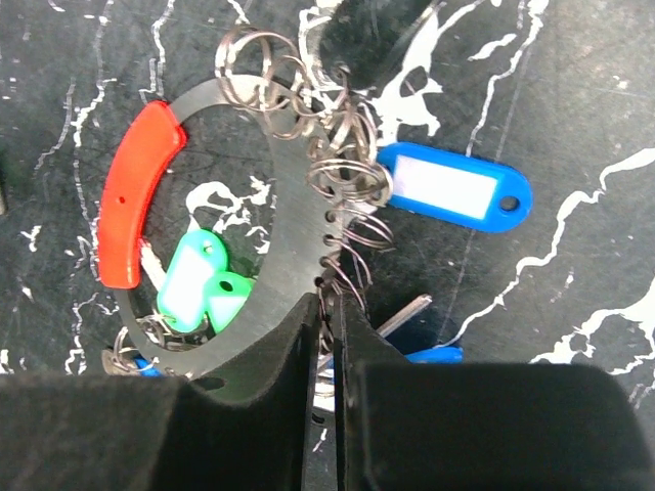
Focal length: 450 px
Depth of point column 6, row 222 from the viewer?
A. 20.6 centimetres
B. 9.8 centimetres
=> A.
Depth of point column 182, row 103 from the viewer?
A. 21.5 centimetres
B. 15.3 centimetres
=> B.
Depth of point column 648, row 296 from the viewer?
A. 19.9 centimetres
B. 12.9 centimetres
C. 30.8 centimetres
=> B.
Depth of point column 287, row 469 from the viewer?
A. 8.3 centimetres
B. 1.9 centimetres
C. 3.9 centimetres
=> A.
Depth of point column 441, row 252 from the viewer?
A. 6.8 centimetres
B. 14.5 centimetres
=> B.
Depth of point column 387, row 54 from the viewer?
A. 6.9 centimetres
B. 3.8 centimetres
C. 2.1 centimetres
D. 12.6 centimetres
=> D.
